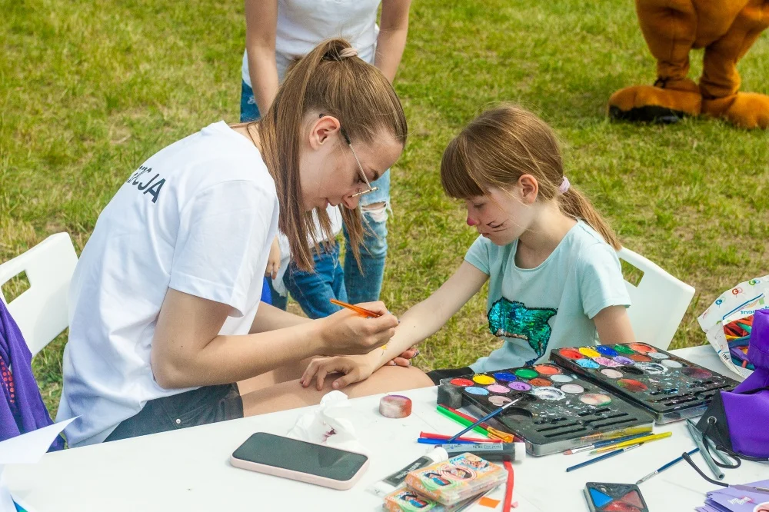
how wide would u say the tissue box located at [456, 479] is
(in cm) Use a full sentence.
The estimated width of the tissue box located at [456, 479] is 4 cm.
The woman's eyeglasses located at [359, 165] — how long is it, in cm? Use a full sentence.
Along its longest axis, the woman's eyeglasses located at [359, 165] measures 12 cm.
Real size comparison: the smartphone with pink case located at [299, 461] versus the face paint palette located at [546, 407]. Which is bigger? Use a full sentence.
Physically, out of the face paint palette located at [546, 407] and the smartphone with pink case located at [299, 461], the larger is the face paint palette.
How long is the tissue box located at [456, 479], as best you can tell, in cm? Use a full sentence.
Measured end to end, the tissue box located at [456, 479] is approximately 10 cm.
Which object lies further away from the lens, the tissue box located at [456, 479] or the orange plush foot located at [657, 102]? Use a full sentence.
In terms of distance to the camera, between the tissue box located at [456, 479] and the orange plush foot located at [657, 102] the larger belongs to the orange plush foot.
